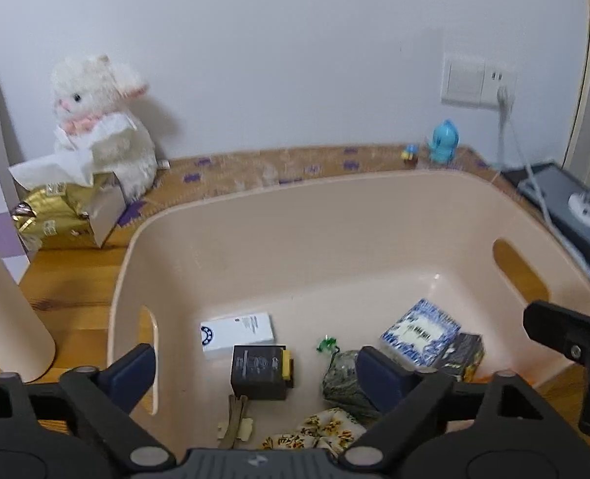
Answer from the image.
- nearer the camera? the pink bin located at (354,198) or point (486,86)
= pink bin located at (354,198)
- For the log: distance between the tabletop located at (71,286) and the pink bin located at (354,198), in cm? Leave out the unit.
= 32.6
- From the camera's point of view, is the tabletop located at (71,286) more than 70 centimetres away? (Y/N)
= N.
